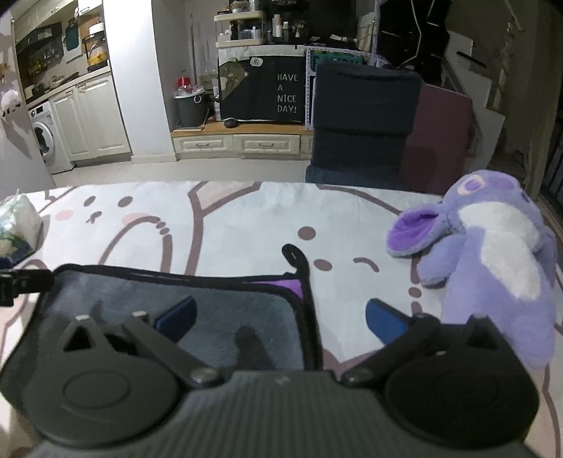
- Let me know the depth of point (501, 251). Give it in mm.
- 172 mm or so.
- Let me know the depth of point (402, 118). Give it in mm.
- 814 mm or so.
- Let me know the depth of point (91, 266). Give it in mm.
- 239 mm or so.
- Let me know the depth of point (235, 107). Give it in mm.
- 1721 mm or so.
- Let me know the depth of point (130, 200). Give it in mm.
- 331 mm or so.
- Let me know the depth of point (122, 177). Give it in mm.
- 1823 mm or so.
